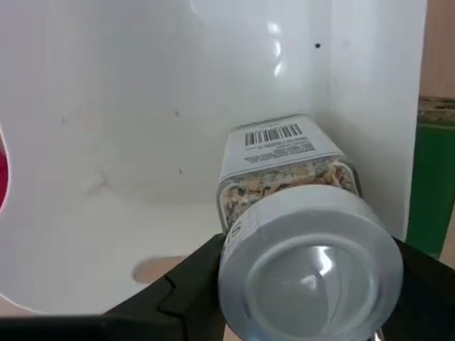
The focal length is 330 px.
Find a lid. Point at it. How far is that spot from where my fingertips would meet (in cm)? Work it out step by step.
Where the fingertips would meet: pixel (297, 246), depth ≈ 11.0 cm
Lid: pixel (312, 265), depth ≈ 7.5 cm
Ahead = object depth − fingertip depth = 7.5 − 11.0 = -3.5 cm
Right of the fingertips ≈ 0.0 cm
Down from the fingertips ≈ -0.2 cm
Straight-line distance = √(ahead² + right² + down²) = √((-3.5)² + 0.0² + (-0.2)²) = 3.5 cm
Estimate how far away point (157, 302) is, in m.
0.063
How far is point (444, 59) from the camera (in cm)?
16.9
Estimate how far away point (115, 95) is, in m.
0.162
